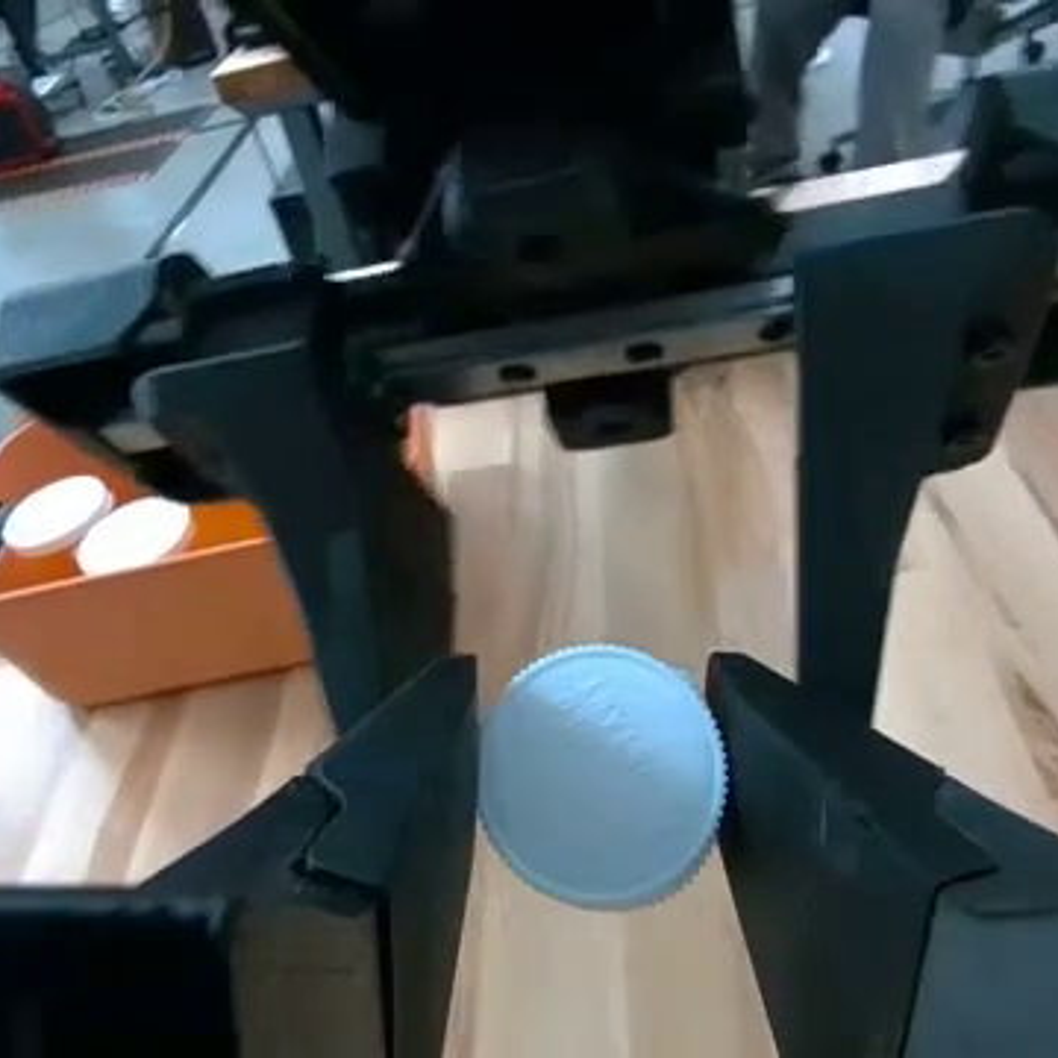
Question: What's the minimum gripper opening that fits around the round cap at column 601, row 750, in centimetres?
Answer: 2.4

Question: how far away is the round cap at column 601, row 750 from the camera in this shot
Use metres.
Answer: 0.094

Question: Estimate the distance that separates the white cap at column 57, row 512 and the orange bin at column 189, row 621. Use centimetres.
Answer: 9.0

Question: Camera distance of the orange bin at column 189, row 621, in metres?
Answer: 0.362

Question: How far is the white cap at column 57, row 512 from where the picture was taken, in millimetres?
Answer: 401

